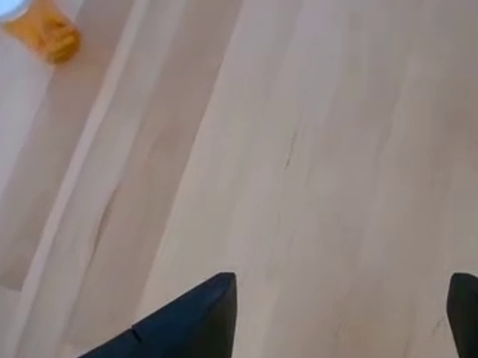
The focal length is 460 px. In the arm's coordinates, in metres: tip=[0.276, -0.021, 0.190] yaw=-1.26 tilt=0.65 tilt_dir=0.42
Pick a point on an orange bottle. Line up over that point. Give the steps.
Orange bottle: at (10, 0)
Spot straight below the gripper: (343, 337)
Offset right in the picture ≈ -0.226 m
Offset up in the picture ≈ 0.228 m
Picture right, in the arm's axes = (cos(yaw), sin(yaw)) = (cos(-1.26), sin(-1.26)) = (0.306, -0.952)
Picture up, in the arm's axes = (-sin(yaw), cos(yaw)) = (0.952, 0.306)
Move = offset right * picture right + offset up * picture up = -0.226 * (0.306, -0.952) + 0.228 * (0.952, 0.306) = (0.148, 0.285) m
Goal = tip + move = (0.276, -0.021) + (0.148, 0.285) = (0.424, 0.264) m
Distance to move = sqrt(0.148^2 + 0.285^2) = 0.321 m
Lined up before the move (within 0.02 m)? 0.321 >= 0.02, so no
